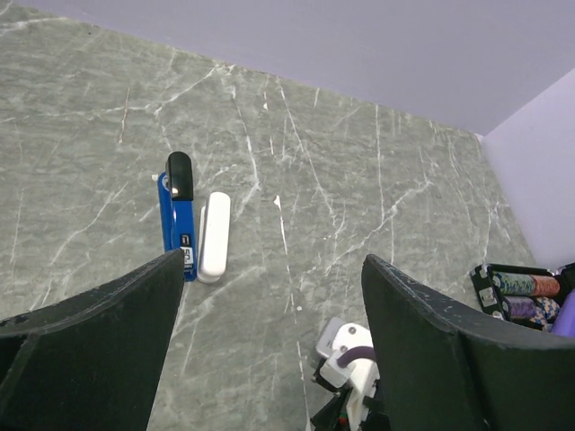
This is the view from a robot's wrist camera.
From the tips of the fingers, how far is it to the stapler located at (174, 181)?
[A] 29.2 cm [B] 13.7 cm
[A] 29.2 cm
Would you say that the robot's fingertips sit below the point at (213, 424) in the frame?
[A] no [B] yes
[A] no
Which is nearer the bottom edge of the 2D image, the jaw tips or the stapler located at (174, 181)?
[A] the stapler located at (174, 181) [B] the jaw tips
[B] the jaw tips
